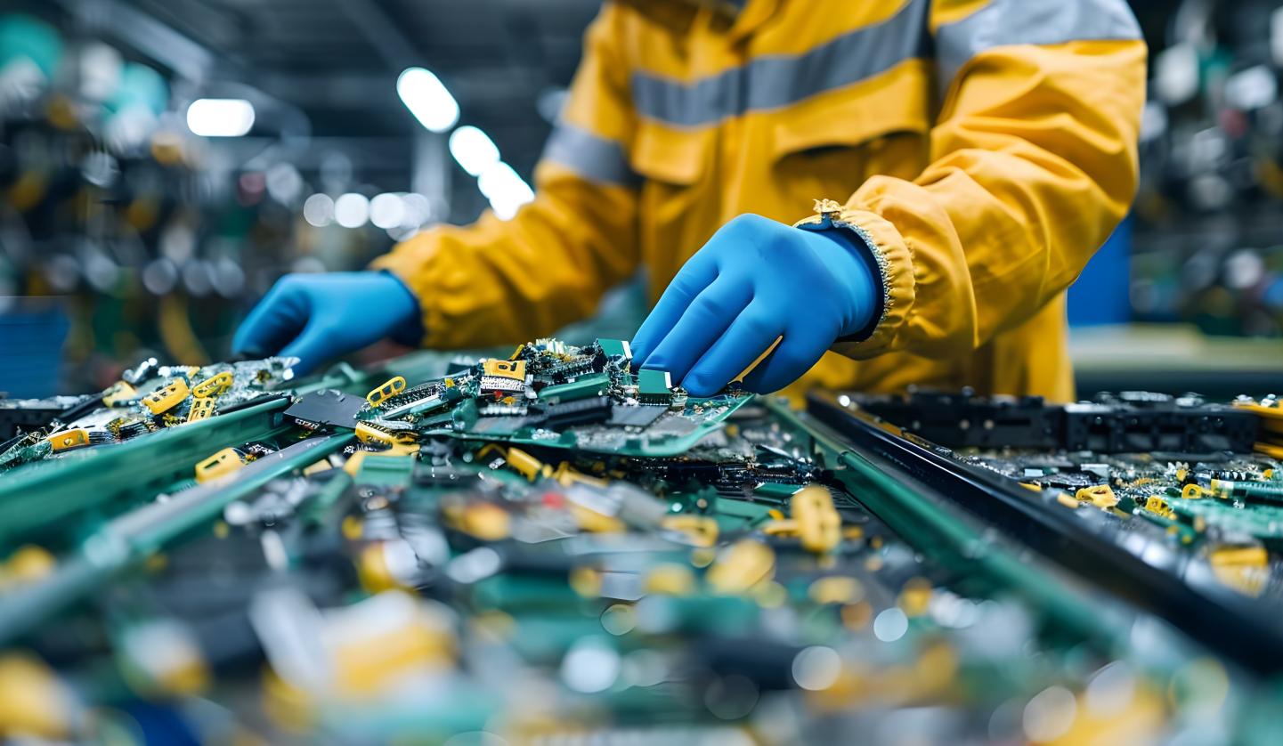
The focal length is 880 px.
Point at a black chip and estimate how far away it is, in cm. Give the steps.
Position in the image: (326, 409)
Edge pixels: (285, 410), (364, 402)
Apparent span = sqrt((364 - 285)**2 + (410 - 402)**2) = 79 px
Physical span ~ 4.8 cm
Distance = focal length * physical span / apparent span = 880 * 4.8 / 79 = 53.5 cm
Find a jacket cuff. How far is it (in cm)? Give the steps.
Position in the image: (890, 283)
Edge pixels: (879, 354), (883, 218)
Apparent span = sqrt((883 - 879)**2 + (354 - 218)**2) = 136 px
Physical span ~ 8.5 cm
Distance = focal length * physical span / apparent span = 880 * 8.5 / 136 = 55.0 cm
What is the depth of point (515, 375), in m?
0.510
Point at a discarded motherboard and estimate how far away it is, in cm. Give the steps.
Position in the image: (553, 401)
Edge pixels: (369, 401), (750, 398)
Apparent span = sqrt((750 - 369)**2 + (401 - 398)**2) = 381 px
Physical span ~ 21.6 cm
Distance = focal length * physical span / apparent span = 880 * 21.6 / 381 = 49.9 cm
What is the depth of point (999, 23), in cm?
65.0
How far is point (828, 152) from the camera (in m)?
0.782
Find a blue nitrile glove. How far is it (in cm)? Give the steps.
Position in the image: (759, 305)
Edge pixels: (633, 357), (869, 259)
Apparent span = sqrt((869 - 633)**2 + (357 - 259)**2) = 256 px
Physical span ~ 16.3 cm
Distance = focal length * physical span / apparent span = 880 * 16.3 / 256 = 56.0 cm
